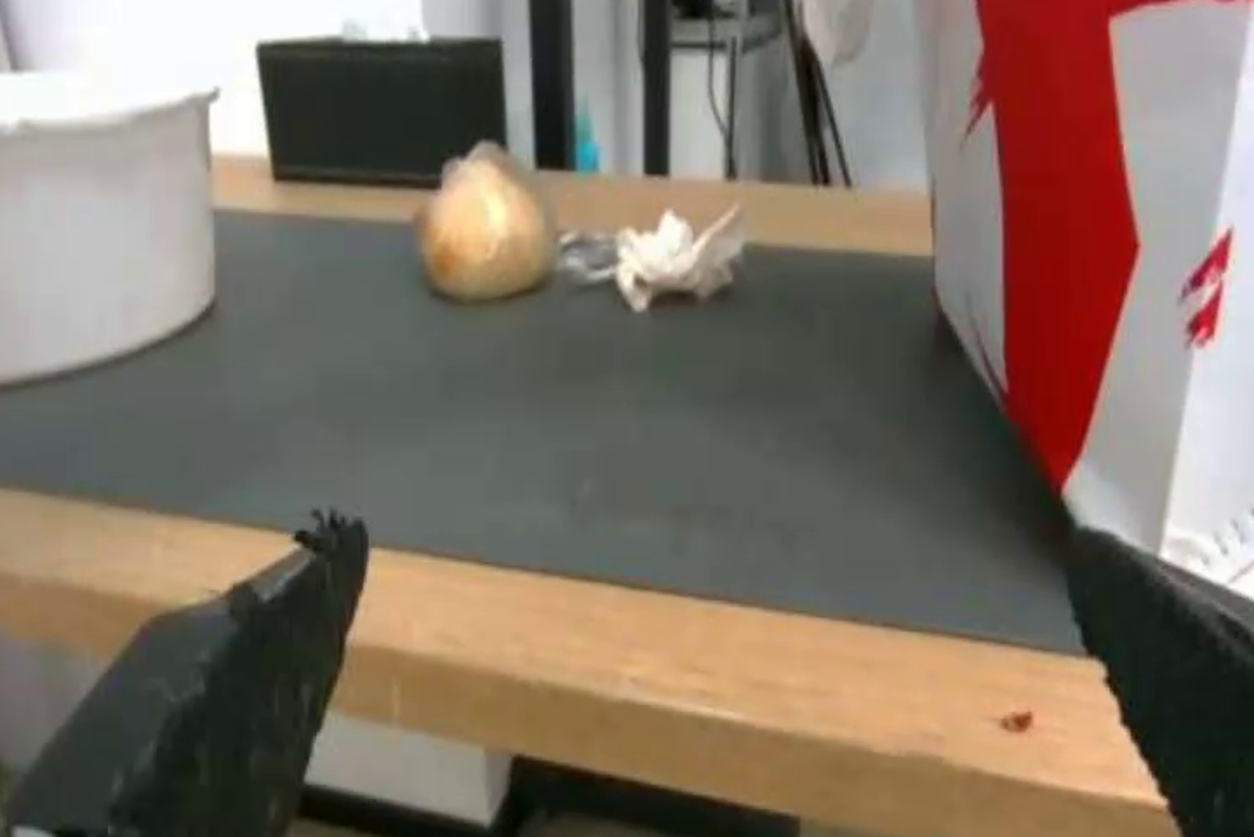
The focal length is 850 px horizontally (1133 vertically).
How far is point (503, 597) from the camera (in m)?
0.29
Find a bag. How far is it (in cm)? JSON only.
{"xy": [1209, 133], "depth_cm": 21.7}
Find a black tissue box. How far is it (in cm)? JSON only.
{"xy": [357, 110], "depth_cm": 79.6}
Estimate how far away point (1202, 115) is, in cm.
21.7
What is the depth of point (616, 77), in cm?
153.1
